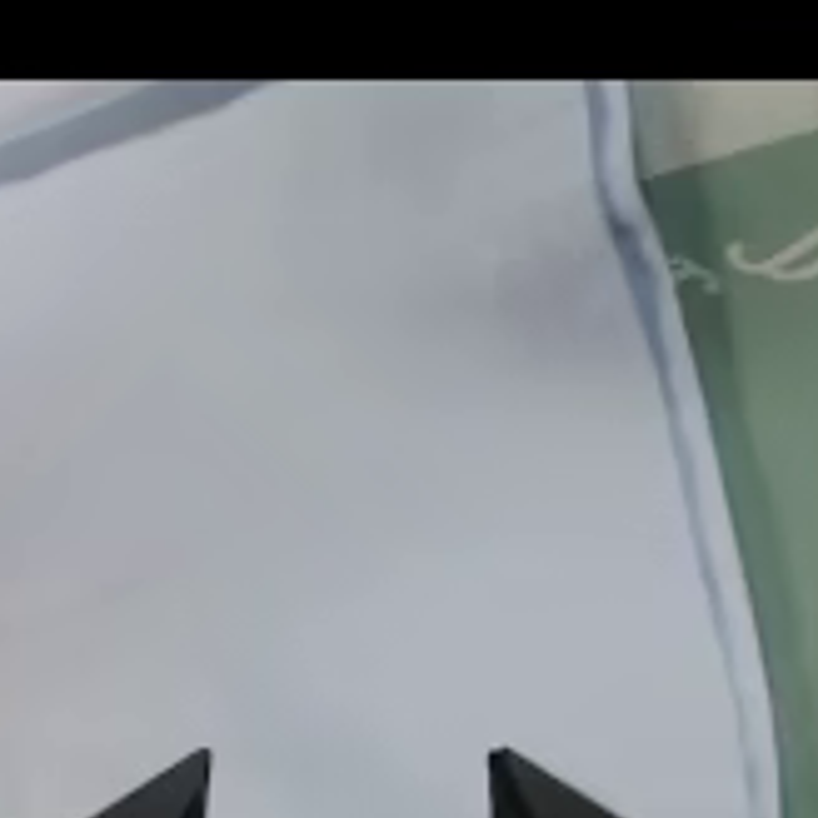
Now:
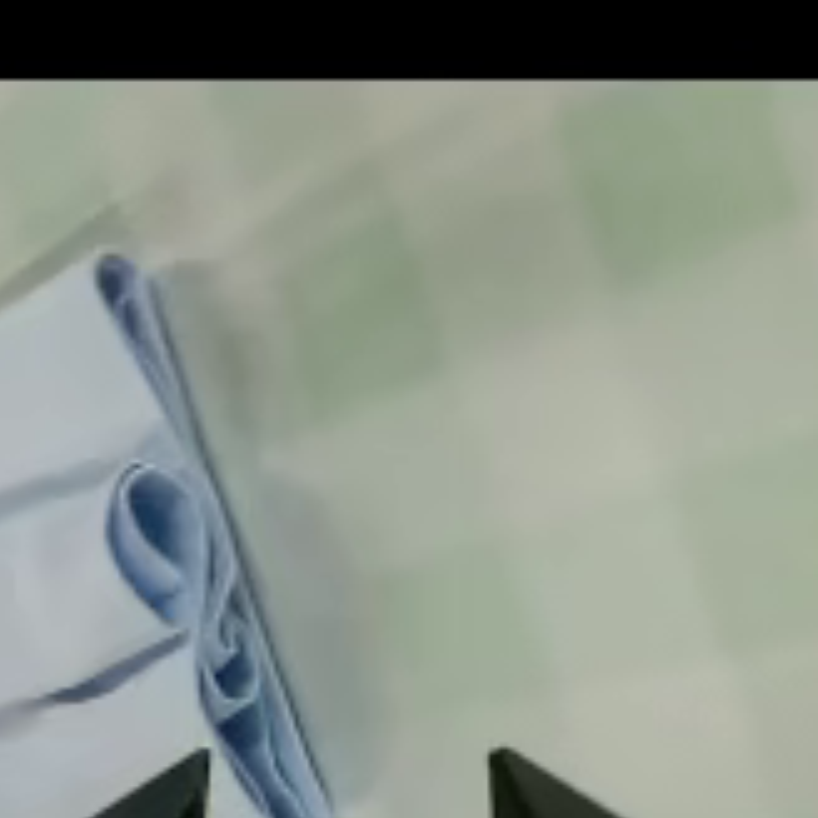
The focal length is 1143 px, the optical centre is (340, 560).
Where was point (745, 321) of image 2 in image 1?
out of view
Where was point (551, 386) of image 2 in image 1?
out of view
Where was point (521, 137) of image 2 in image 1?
out of view
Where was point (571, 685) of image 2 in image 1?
out of view
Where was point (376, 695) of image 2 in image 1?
out of view
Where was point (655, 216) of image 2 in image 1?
out of view
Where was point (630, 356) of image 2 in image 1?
out of view
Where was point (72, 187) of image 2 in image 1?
out of view
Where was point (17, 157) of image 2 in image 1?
out of view
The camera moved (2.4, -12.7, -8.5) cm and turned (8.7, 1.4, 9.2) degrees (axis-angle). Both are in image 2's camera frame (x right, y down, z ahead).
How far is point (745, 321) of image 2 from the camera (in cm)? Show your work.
Match in image 1: out of view, so can't triangulate
Depth by eye: about 23.2 cm
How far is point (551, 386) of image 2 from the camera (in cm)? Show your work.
Match in image 1: out of view, so can't triangulate
Depth by eye: about 25.8 cm
